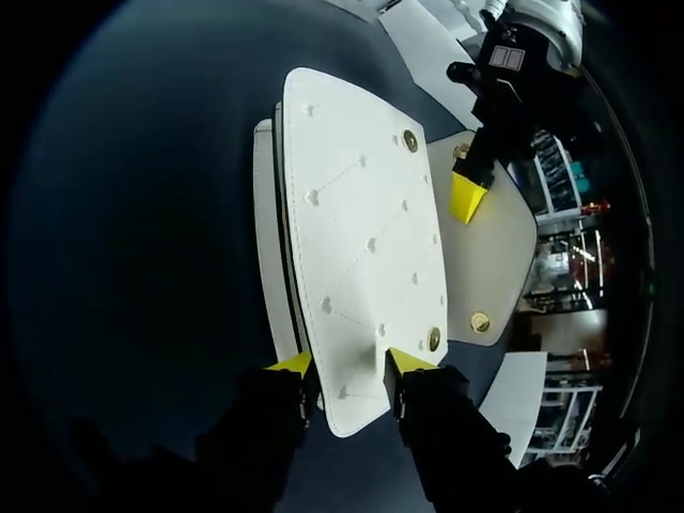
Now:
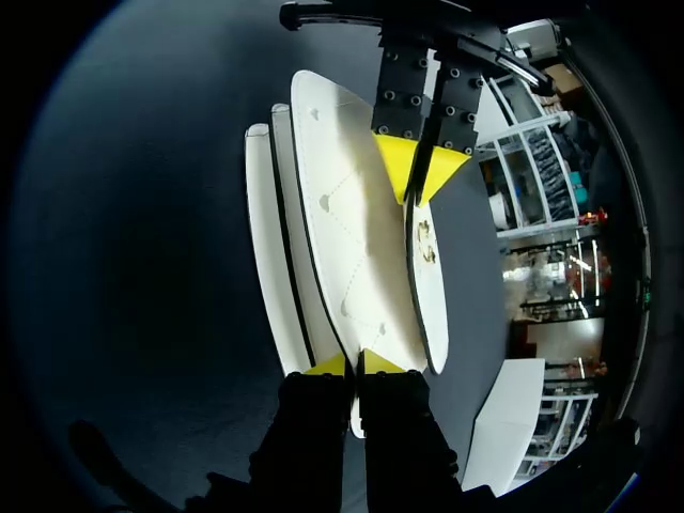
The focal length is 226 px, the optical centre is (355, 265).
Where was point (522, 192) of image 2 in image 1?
[524, 183]
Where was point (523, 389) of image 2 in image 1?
[523, 383]
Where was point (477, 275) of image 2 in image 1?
hidden
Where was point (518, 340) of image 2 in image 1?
[523, 331]
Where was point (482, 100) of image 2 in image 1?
hidden
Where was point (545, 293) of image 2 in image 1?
[549, 284]
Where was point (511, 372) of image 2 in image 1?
[512, 366]
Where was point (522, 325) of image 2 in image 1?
[526, 316]
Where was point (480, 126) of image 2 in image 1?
hidden
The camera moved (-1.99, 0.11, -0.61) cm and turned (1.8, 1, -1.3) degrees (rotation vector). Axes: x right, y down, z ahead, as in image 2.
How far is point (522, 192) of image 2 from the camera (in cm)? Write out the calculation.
Same point in image 1: (524, 183)
Lens distortion: too large to triangulate
Estimated depth ≈ 195.3 cm
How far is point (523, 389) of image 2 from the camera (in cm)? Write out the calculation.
Same point in image 1: (523, 383)
Lens distortion: too large to triangulate
Estimated depth ≈ 39.0 cm
